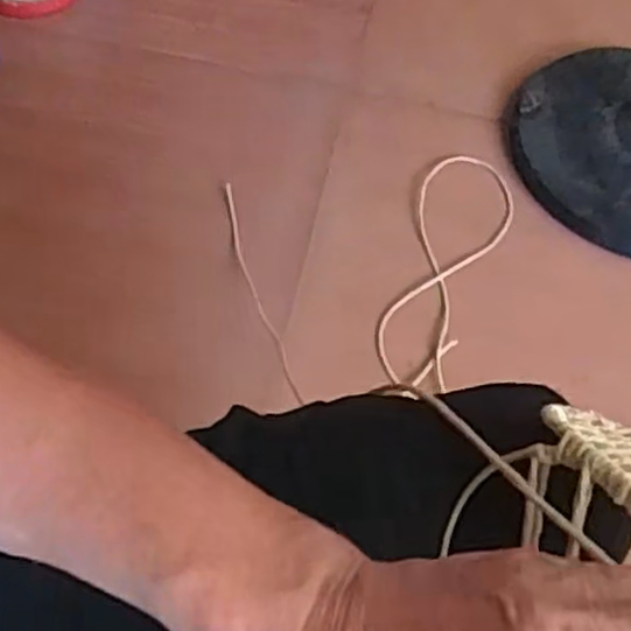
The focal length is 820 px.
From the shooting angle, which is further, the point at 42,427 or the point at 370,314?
the point at 370,314

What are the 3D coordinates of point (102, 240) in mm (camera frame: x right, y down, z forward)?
(-267, -95, 1017)

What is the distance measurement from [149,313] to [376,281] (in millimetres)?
277

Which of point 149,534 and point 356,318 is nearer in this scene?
point 149,534

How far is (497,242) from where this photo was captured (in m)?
1.05

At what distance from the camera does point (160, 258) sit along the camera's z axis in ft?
3.28

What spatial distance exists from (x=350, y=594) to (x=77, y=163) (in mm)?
905

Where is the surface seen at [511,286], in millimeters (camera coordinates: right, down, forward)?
(240, -39, 1025)

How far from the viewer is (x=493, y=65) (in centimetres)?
128.7

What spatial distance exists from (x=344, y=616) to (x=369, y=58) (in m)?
0.99

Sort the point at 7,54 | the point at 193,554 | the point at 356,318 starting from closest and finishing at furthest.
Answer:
the point at 193,554, the point at 356,318, the point at 7,54

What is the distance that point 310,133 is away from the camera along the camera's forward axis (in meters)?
1.11

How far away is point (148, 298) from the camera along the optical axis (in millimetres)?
968

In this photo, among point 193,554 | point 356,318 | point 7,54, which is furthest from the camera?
point 7,54

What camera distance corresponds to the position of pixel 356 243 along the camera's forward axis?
41.22 inches

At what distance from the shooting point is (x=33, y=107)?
43.54 inches

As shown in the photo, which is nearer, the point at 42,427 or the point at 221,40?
the point at 42,427

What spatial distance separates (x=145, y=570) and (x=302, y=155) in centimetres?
84.2

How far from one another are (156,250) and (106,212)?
101mm

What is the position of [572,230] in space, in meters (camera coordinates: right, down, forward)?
(0.331, -0.113, 1.071)

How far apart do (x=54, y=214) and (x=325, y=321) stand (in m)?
0.38

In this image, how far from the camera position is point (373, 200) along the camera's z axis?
1.08m

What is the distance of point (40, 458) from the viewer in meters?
0.33
